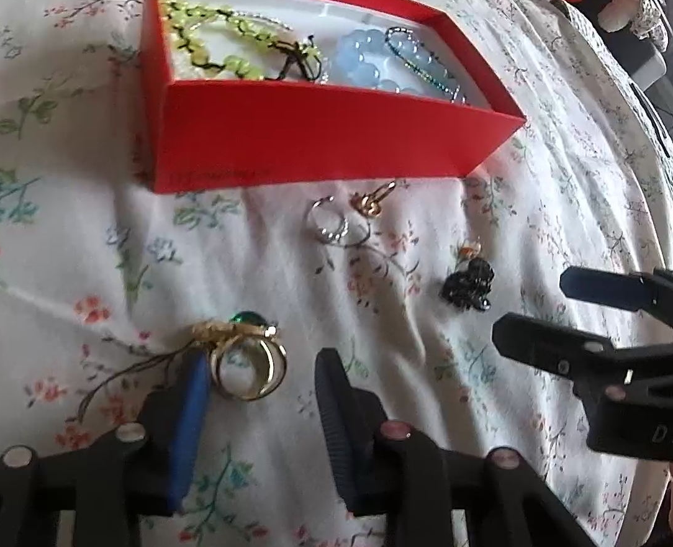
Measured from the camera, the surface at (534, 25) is 410 millimetres away.
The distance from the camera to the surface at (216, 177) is 136 millimetres.
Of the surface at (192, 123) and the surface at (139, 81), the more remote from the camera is the surface at (139, 81).
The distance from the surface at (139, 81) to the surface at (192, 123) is 70 millimetres.
